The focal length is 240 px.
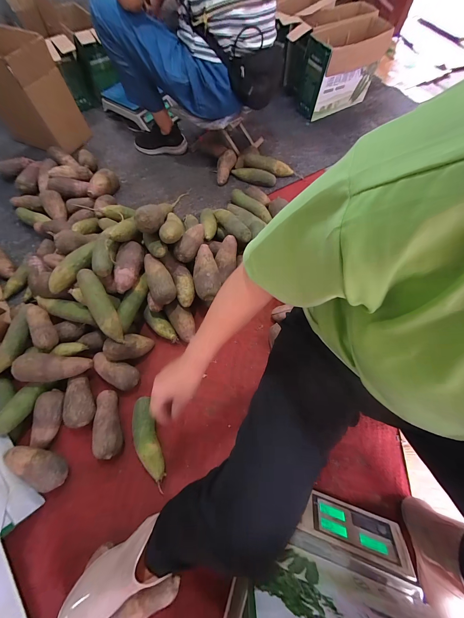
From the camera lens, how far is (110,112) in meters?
1.262

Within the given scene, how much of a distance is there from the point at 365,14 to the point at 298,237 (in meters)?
1.642

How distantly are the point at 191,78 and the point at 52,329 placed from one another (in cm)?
90.0

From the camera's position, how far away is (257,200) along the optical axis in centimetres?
94.4

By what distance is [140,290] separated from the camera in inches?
28.30

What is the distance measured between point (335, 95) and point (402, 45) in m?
0.891

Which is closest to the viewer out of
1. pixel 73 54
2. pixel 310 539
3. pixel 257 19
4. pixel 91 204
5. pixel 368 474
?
pixel 310 539

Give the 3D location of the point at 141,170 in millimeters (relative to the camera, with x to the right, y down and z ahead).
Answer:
(-407, -623, 1088)

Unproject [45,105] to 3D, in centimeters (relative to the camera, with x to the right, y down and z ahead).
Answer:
(-78.1, -85.1, 101.2)

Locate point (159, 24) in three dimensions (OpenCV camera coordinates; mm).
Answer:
(-234, -913, 777)

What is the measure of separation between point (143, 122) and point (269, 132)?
2.035 feet

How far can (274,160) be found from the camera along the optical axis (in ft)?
3.402

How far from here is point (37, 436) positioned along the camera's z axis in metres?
0.621

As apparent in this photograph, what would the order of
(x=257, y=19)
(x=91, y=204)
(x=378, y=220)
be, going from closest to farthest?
(x=378, y=220)
(x=257, y=19)
(x=91, y=204)

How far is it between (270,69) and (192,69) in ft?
0.878

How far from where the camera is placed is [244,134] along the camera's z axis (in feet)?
3.544

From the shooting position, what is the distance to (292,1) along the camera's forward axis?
3.896 ft

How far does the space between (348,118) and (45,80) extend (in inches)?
54.77

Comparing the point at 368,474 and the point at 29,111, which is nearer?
the point at 368,474

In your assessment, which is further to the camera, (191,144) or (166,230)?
(191,144)

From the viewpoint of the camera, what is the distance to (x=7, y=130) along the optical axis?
1169 mm

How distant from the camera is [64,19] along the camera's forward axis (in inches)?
48.11

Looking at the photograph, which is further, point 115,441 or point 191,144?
point 191,144
